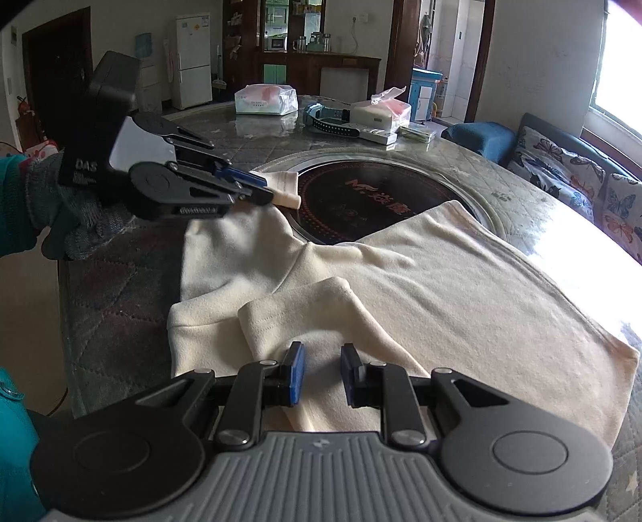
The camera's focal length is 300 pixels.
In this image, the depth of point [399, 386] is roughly 8 cm.
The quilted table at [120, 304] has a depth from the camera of 20 cm.
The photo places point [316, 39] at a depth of 208 cm.
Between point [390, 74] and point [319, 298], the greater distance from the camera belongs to point [390, 74].
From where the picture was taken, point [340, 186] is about 35 cm away.
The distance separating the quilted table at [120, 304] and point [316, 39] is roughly 291 cm.
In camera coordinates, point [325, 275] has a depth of 22 cm.
